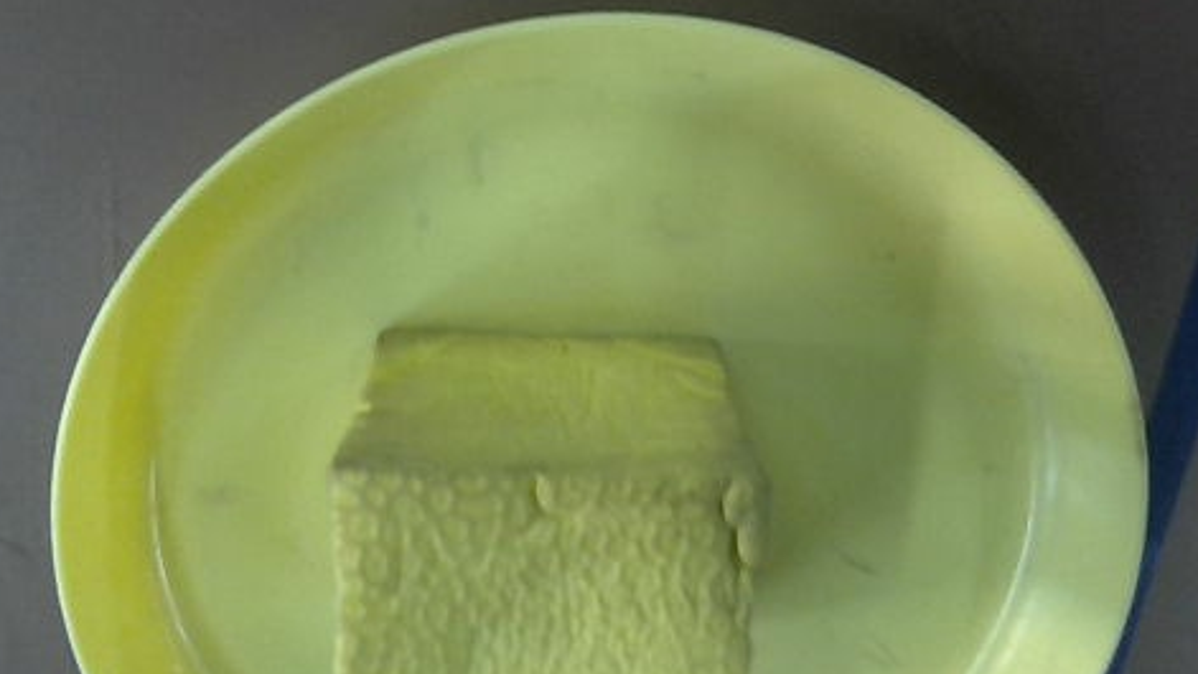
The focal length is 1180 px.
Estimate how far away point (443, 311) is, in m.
0.20
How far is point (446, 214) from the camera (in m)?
0.20
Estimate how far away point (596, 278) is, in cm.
20.3
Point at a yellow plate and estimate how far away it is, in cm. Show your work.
Position in the image: (576, 174)
Opposite edges: (54, 492), (1143, 492)
Size in pixels = 1143 - 54 = 1089 px
True size ~ 18.5 cm
Distance = focal length * true size / size in pixels = 1180 * 18.5 / 1089 = 20.0 cm
